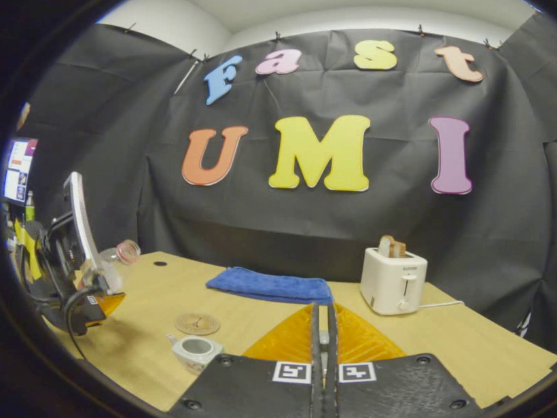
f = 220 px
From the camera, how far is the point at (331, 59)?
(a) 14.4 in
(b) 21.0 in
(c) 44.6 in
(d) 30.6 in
d
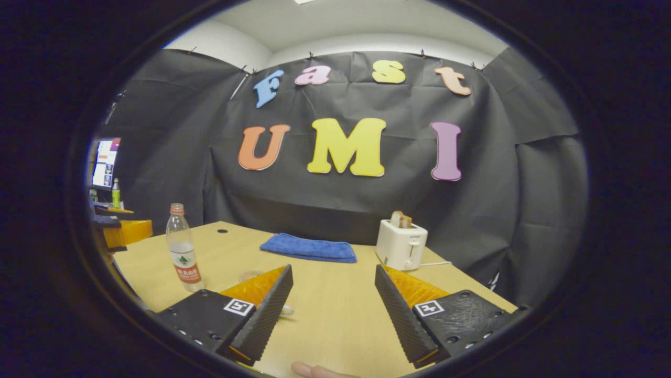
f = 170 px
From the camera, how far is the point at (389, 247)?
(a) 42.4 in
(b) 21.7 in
b
